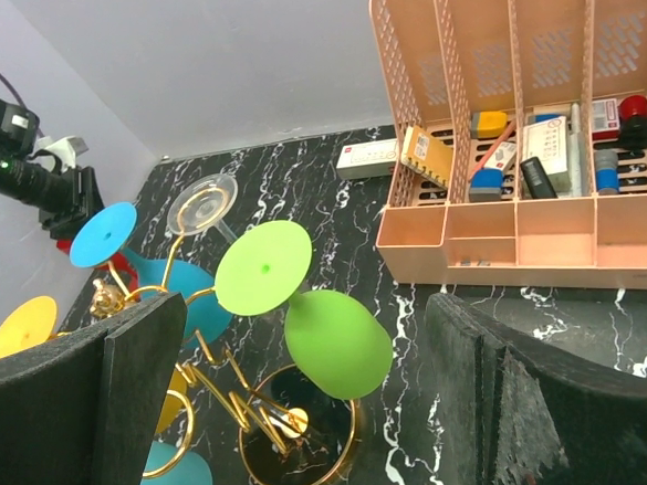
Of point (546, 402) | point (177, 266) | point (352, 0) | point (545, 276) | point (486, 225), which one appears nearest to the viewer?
point (546, 402)

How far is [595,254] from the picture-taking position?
469 millimetres

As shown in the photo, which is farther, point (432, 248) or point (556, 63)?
point (556, 63)

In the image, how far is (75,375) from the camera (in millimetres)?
83

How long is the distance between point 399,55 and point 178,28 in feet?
1.438

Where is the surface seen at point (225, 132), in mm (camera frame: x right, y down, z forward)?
(-225, -252, 998)

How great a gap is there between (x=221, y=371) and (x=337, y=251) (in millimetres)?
252

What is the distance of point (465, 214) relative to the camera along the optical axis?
0.536 meters

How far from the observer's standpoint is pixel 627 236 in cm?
49.2

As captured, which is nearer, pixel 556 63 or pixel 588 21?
pixel 588 21

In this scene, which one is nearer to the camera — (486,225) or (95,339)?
(95,339)

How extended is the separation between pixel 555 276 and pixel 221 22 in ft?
2.251

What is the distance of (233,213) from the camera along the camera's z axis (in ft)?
2.796

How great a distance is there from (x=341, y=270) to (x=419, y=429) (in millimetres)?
259

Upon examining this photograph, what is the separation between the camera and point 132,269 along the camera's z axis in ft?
1.439

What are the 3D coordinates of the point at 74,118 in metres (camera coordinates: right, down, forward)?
(-0.543, -0.270, 0.948)

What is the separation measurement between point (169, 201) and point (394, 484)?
752 mm

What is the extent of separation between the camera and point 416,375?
1.702ft

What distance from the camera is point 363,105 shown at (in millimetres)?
843

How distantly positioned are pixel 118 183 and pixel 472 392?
1088 millimetres

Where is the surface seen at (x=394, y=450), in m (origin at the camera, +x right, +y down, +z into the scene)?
(0.079, 0.232, 0.477)

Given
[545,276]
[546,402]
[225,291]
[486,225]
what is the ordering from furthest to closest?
[486,225] > [545,276] > [225,291] > [546,402]

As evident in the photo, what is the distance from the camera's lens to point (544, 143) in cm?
57.9
